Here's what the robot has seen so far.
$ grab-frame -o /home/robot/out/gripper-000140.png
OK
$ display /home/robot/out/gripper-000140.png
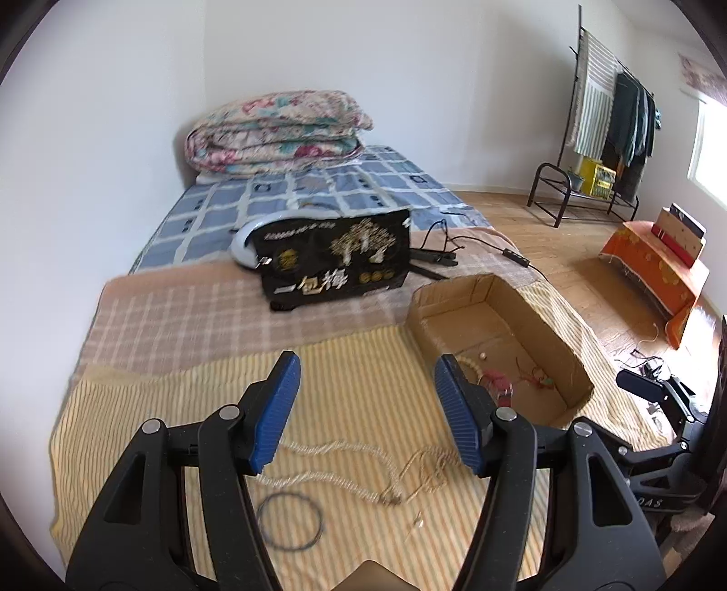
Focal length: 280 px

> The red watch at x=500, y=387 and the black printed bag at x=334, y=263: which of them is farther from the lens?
The black printed bag.
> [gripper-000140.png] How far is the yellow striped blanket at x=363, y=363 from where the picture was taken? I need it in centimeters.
About 36.5 cm.
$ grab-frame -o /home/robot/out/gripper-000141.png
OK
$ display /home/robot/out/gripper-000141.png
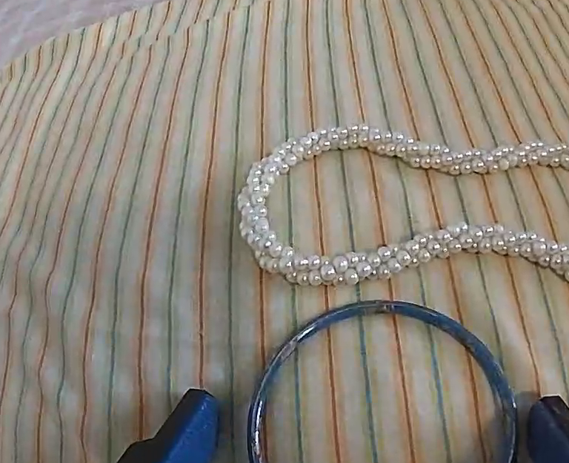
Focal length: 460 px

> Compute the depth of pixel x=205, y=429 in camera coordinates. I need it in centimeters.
About 9.9 cm.
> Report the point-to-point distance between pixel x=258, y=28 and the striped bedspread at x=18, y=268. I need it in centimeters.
About 14.4 cm.
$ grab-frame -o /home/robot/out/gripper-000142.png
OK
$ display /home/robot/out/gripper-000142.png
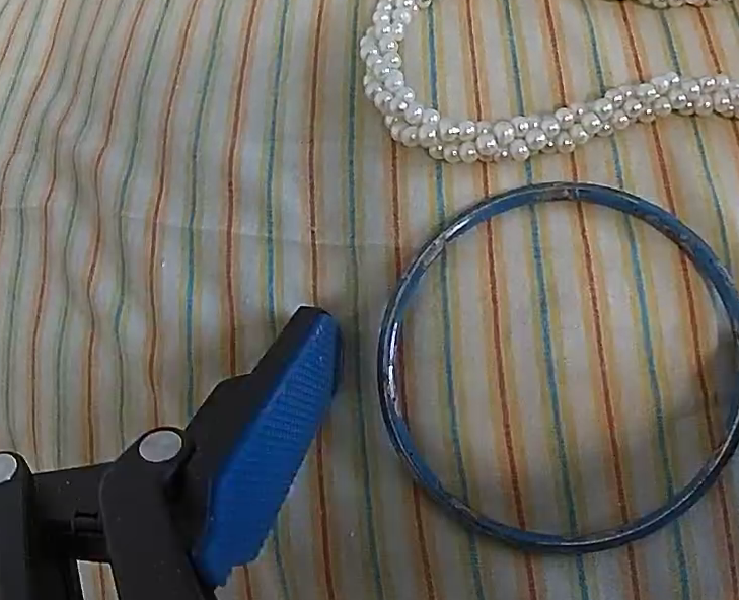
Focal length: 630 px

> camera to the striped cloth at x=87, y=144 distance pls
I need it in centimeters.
About 14.6 cm.
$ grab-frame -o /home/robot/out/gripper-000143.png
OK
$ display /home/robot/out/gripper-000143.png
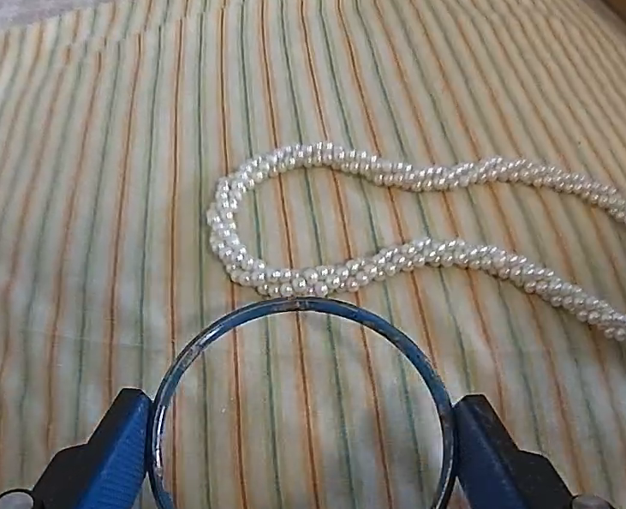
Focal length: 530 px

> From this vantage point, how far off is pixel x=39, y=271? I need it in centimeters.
About 15.5 cm.
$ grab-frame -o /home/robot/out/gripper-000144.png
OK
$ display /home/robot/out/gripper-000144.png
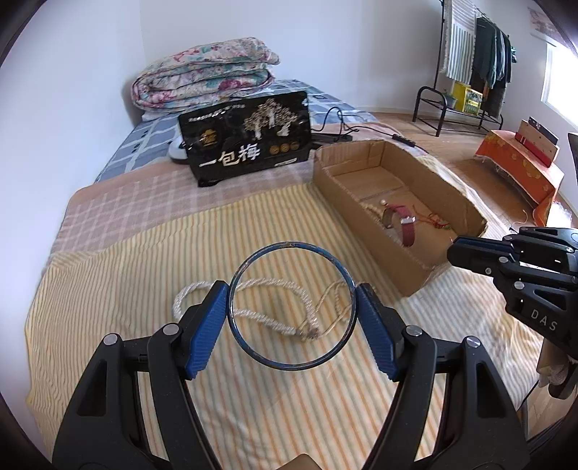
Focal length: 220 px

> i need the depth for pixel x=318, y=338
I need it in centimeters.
About 20.7 cm.
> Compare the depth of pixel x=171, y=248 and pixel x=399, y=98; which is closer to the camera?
Pixel x=171, y=248.
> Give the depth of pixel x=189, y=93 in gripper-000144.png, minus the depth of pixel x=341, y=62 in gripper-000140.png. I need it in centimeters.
-29.8 cm.
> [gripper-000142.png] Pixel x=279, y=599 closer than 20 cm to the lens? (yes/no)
Yes.
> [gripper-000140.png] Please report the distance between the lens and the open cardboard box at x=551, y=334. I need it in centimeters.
About 33.4 cm.
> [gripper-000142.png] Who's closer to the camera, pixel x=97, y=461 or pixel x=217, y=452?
Pixel x=217, y=452.
